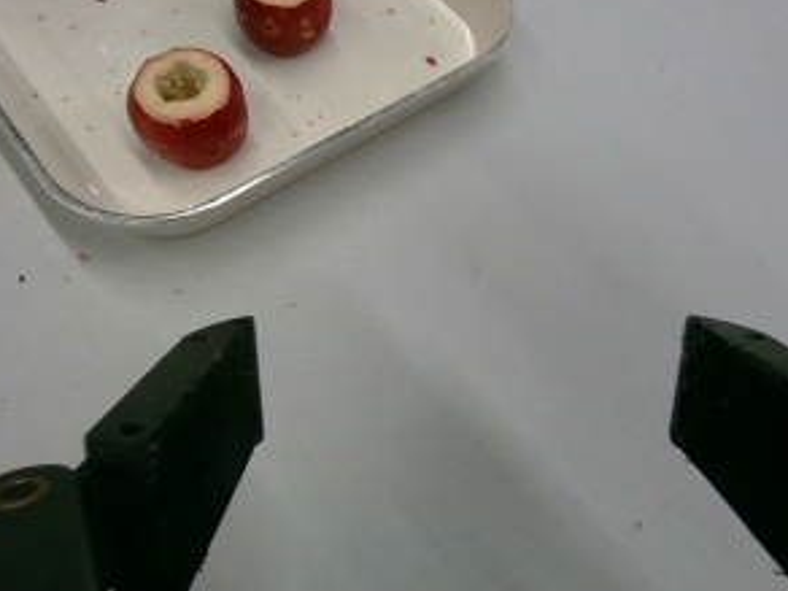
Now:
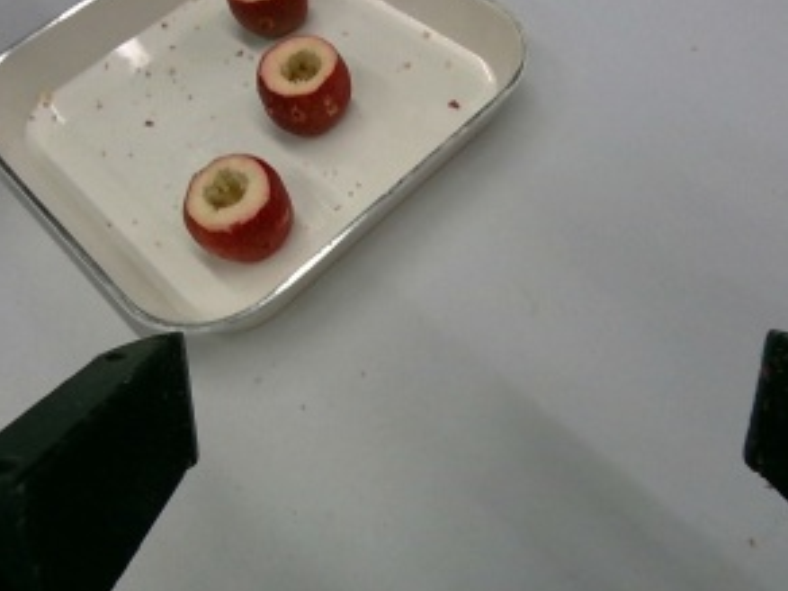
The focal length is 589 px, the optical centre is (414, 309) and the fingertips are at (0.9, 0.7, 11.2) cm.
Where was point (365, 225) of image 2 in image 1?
[323, 154]
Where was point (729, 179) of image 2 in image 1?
[672, 193]
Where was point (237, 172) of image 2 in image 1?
[196, 68]
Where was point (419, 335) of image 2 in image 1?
[357, 278]
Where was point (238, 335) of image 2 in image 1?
[164, 242]
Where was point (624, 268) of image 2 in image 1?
[565, 253]
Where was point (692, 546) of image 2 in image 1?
[584, 522]
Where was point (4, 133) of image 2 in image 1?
out of view
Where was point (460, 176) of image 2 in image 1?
[424, 132]
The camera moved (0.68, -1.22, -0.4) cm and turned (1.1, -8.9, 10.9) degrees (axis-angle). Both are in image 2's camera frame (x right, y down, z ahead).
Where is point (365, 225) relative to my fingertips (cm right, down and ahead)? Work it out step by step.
Match in image 1: (323, 154)
Lens distortion: small
Without the rotation = (323, 154) rotated by (-1.1, 8.9, -10.9) degrees = (389, 179)
Parallax in y = 179 − 225 = -46 px
Pixels from centre = 179 − 309 = -130 px
Depth = (focal length × move down − pixels from centre × move ahead) / parallax = (589 × (-1.22) − (-130) × (-0.4)) / (-46) = (-718.58 − 52) / (-46) = -770.58 / (-46) = 16.8 cm
Right of the camera = (x − centre x) × depth / focal length = (365 − 414) × 16.8 / 589 = -1.4 cm
Down from the camera = (y − centre y) × depth / focal length = (225 − 309) × 16.8 / 589 = -2.4 cm
Offset = (right, down, depth) − fingertips = (-1.4, -2.4, 16.8) − (0.9, 0.7, 11.2) = (-2.3, -3.1, 5.6) cm
Would closing now pinch that exact spot? no
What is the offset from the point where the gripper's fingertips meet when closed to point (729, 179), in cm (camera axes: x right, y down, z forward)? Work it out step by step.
Match in image 1: (672, 193)
Lens distortion: small
Without the rotation = (672, 193) rotated by (-1.1, 8.9, -10.9) degrees = (759, 136)
Parallax in y = 136 − 179 = -43 px
Pixels from centre = 136 − 309 = -173 px
Depth = (focal length × move down − pixels from centre × move ahead) / parallax = (589 × (-1.22) − (-173) × (-0.4)) / (-43) = (-718.58 − 69.2) / (-43) = -787.78 / (-43) = 18.3 cm
Right of the camera = (x − centre x) × depth / focal length = (729 − 414) × 18.3 / 589 = 9.8 cm
Down from the camera = (y − centre y) × depth / focal length = (179 − 309) × 18.3 / 589 = -4.0 cm
Offset = (right, down, depth) − fingertips = (9.8, -4.0, 18.3) − (0.9, 0.7, 11.2) = (8.9, -4.7, 7.1) cm
Would closing now pinch that exact spot? no
